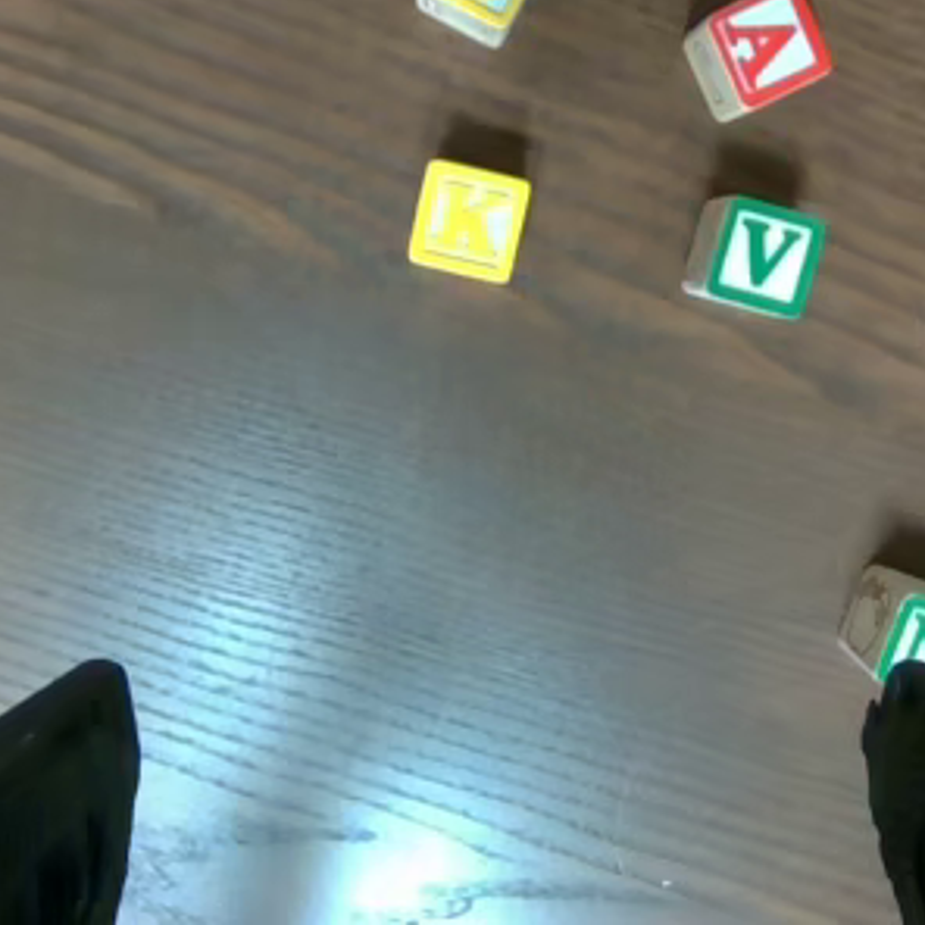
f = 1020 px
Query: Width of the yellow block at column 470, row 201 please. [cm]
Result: ~2.9 cm
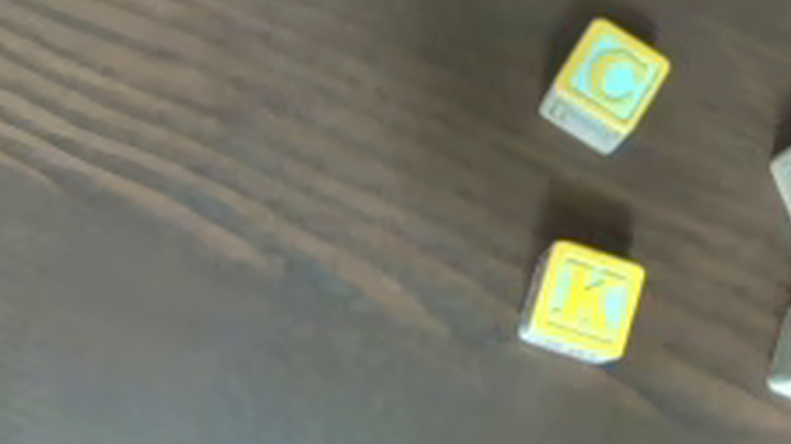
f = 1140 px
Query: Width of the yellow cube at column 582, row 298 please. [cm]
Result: ~3.2 cm
